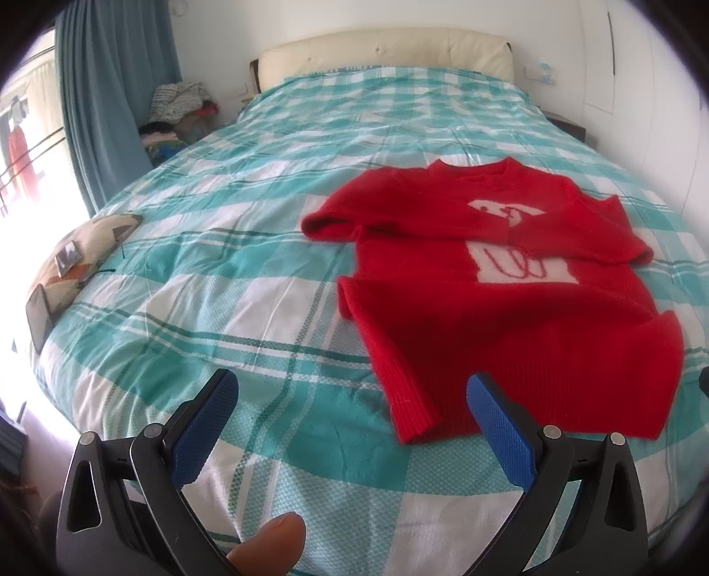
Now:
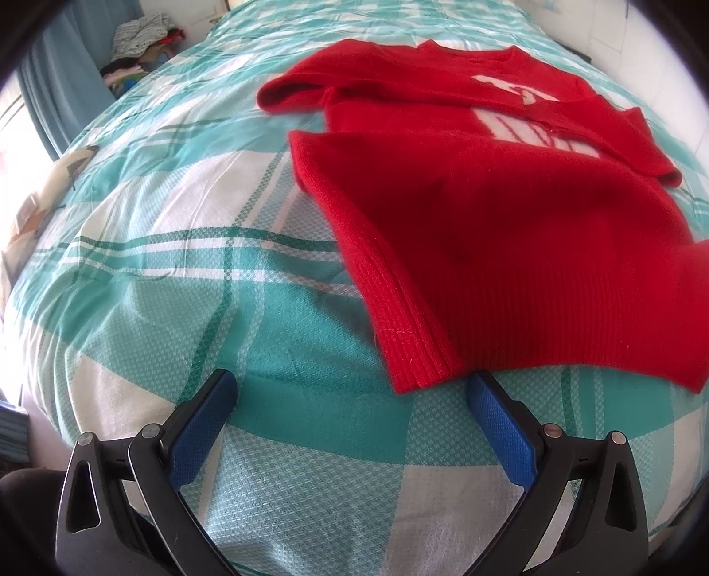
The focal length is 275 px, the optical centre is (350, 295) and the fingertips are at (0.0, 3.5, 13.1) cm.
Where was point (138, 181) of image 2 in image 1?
[201, 279]
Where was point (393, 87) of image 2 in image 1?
[406, 225]
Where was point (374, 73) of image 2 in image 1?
[392, 208]
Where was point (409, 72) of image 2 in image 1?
[419, 203]
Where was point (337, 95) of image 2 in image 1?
[364, 232]
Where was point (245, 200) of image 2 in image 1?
[302, 324]
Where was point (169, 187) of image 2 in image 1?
[234, 297]
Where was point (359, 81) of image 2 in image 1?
[380, 220]
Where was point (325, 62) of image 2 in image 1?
[354, 196]
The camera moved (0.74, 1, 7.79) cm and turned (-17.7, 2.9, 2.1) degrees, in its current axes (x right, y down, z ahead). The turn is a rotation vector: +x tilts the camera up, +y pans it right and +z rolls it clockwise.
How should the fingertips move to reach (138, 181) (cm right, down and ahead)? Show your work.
Same point in image 1: (201, 279)
Lens distortion: too large to triangulate
Estimated depth ≈ 18.9 cm
Right of the camera ≈ -20.5 cm
Down from the camera ≈ -11.0 cm
From the fingertips = (right, down, depth) - fingertips = (-20.5, -11.0, 18.9) - (0.0, 3.5, 13.1) = (-20.5, -14.5, 5.8) cm
Between the fingers? no
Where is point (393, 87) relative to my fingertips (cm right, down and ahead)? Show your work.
Same point in image 1: (406, 225)
Lens distortion: too large to triangulate
Estimated depth ≈ 18.0 cm
Right of the camera ≈ 3.6 cm
Down from the camera ≈ -17.4 cm
From the fingertips = (right, down, depth) - fingertips = (3.6, -17.4, 18.0) - (0.0, 3.5, 13.1) = (3.6, -20.9, 4.9) cm
Between the fingers? no
